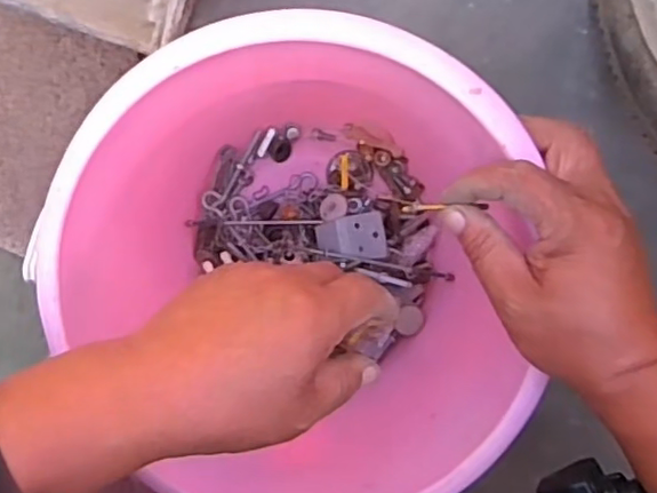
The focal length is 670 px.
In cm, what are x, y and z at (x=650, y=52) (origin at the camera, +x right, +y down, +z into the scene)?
(22.5, -13.6, 49.7)

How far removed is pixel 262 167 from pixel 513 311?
316 millimetres

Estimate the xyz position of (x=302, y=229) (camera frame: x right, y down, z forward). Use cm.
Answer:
(-2.3, -1.5, 58.1)

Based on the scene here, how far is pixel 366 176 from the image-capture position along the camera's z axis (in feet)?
1.95

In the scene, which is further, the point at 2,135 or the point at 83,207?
the point at 2,135

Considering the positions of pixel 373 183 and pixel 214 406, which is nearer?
pixel 214 406

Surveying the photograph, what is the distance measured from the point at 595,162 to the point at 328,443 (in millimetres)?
253

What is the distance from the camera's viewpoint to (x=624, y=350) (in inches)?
12.85

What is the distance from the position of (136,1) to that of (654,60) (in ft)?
1.26

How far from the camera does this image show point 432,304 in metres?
0.58

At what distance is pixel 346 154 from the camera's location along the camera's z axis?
0.59 meters

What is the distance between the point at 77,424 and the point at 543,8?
50.1 cm

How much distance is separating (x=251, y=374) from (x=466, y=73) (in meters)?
0.19

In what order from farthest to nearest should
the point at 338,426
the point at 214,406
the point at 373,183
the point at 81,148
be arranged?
the point at 373,183, the point at 338,426, the point at 81,148, the point at 214,406

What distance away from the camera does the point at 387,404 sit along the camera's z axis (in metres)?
0.49

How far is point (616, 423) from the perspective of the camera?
33.2cm

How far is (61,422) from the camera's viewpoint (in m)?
0.25

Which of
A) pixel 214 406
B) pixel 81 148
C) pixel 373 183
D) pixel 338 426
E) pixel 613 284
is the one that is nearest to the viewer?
pixel 214 406

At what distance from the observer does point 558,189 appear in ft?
1.11

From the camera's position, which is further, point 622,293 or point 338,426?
point 338,426

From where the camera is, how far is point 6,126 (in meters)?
0.62

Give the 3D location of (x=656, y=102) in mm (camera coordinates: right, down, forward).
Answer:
(221, -97, 479)

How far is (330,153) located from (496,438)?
0.989 feet
